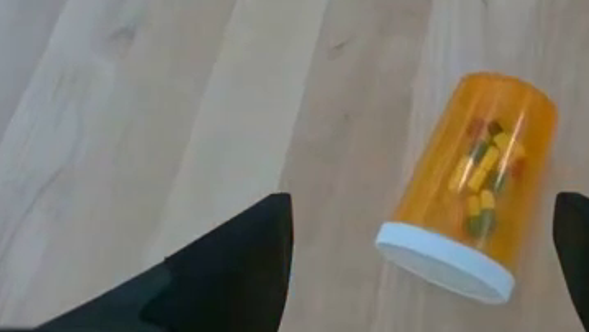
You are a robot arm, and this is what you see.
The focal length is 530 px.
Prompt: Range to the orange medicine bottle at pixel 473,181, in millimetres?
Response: 164

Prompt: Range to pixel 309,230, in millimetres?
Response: 208

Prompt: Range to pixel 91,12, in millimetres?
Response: 280

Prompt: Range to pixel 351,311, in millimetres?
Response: 194

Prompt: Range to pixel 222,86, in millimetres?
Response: 242

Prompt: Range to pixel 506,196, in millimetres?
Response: 163

